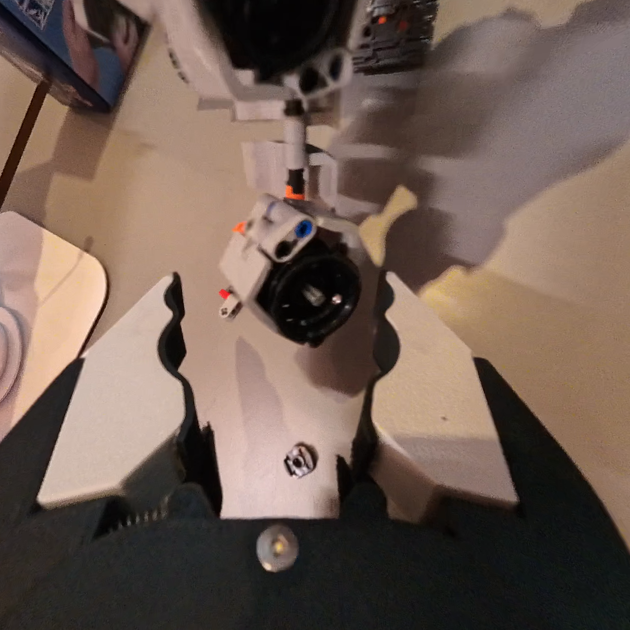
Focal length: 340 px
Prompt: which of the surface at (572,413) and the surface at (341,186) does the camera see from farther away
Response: Of the pair the surface at (572,413) and the surface at (341,186), the one farther out is the surface at (341,186).

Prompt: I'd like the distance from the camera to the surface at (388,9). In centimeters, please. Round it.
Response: The z-distance from the camera to the surface at (388,9) is 17 cm.

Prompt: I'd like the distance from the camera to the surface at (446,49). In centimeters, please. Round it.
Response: Looking through the camera, the surface at (446,49) is about 20 cm away.

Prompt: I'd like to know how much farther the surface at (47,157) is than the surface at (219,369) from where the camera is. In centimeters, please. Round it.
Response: The surface at (47,157) is more remote from the camera than the surface at (219,369) by 7 cm.

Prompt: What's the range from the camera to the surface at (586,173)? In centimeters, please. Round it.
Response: The image puts the surface at (586,173) at a depth of 18 cm.

